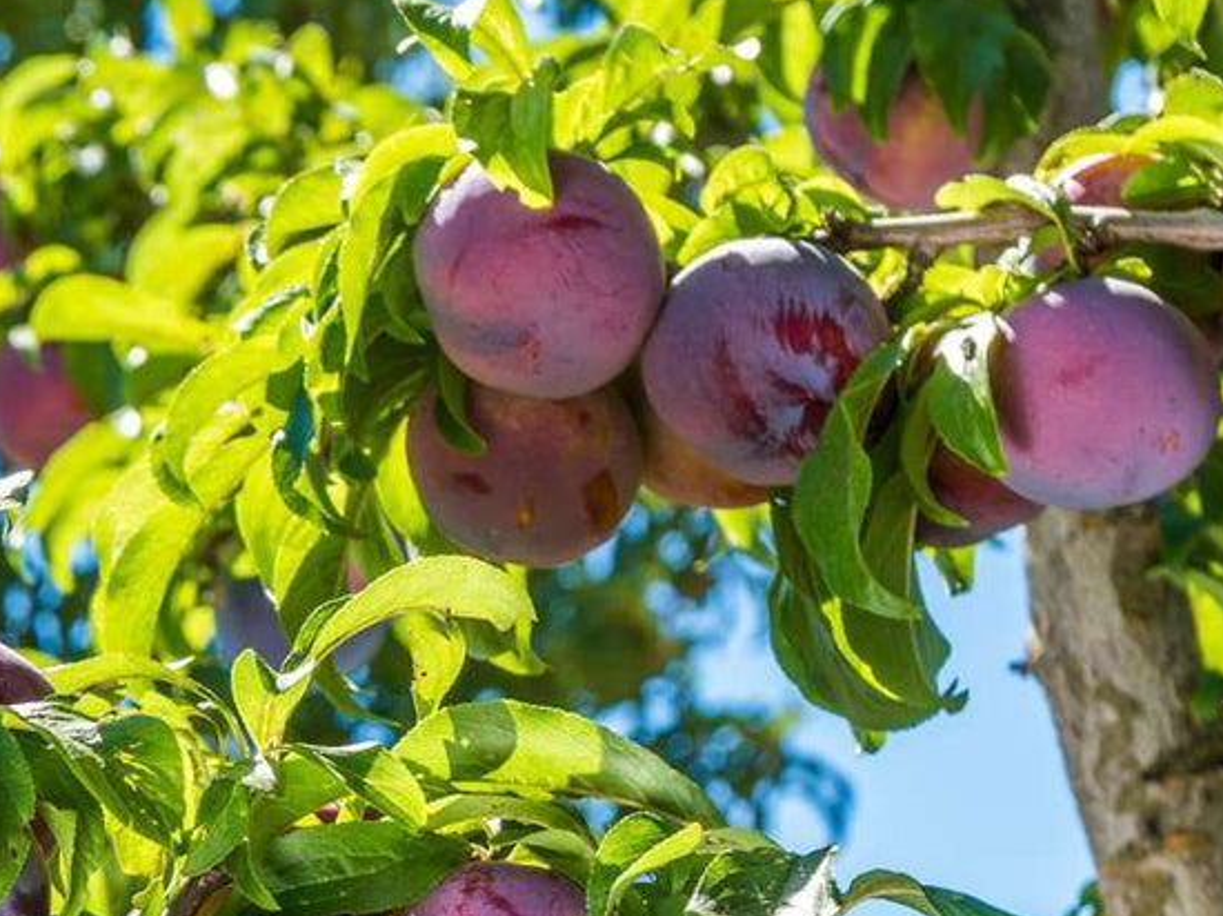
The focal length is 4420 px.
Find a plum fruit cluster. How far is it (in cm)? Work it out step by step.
Location: (759, 352)
Endpoints: (448, 361), (1212, 352)
Size in pixels = √((1212 - 448)² + (361 - 352)²) = 764 px
Physical size ≈ 18.8 cm
Depth = focal length · physical size / size in pixels = 4420 · 18.8 / 764 = 108.8 cm
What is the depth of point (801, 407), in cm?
107.3
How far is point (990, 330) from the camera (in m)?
1.07
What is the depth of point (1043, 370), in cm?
106.1
